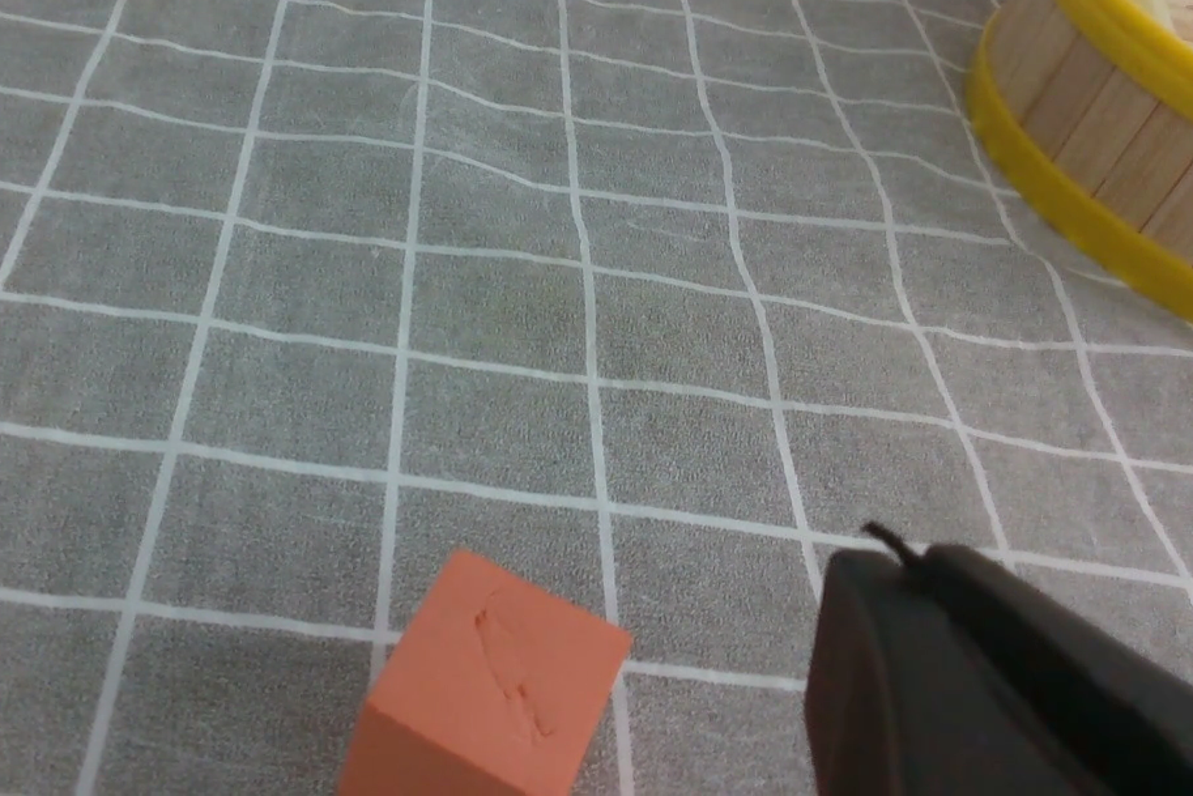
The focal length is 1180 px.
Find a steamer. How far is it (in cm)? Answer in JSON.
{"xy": [1134, 156], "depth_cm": 36.0}
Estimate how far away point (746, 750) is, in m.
0.226
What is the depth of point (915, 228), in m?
0.369
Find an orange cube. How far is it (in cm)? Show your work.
Position in the image: (494, 693)
Endpoints: (384, 665), (587, 749)
Apparent size = √((587 - 384)² + (749 - 665)²) = 220 px
Physical size ≈ 3.4 cm
Distance = focal length × physical size / apparent size = 1180 × 3.4 / 220 = 18.2 cm
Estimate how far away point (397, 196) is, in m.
0.327
